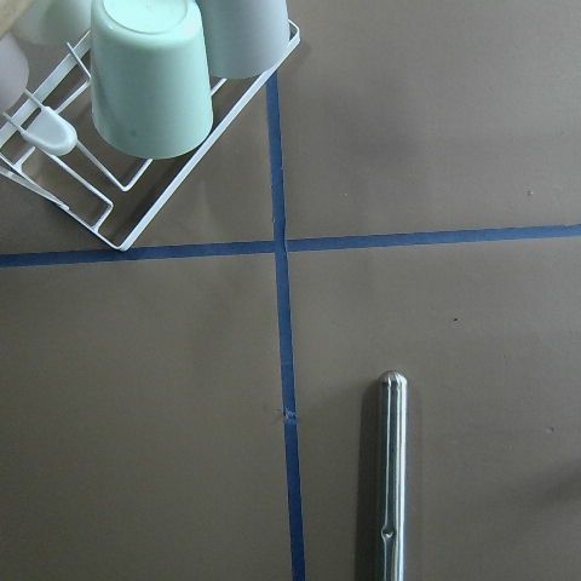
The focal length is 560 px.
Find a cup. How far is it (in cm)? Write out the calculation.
Pixel: (153, 111)
Edge pixels: (92, 79), (208, 79)
Size in the image = 208 − 92 = 116 px
True size ≈ 6.5 cm
Distance = focal length × true size ÷ size in the image = 560 × 6.5 ÷ 116 = 31.4 cm
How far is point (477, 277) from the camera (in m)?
0.451
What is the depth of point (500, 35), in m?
0.467
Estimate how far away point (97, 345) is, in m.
0.433
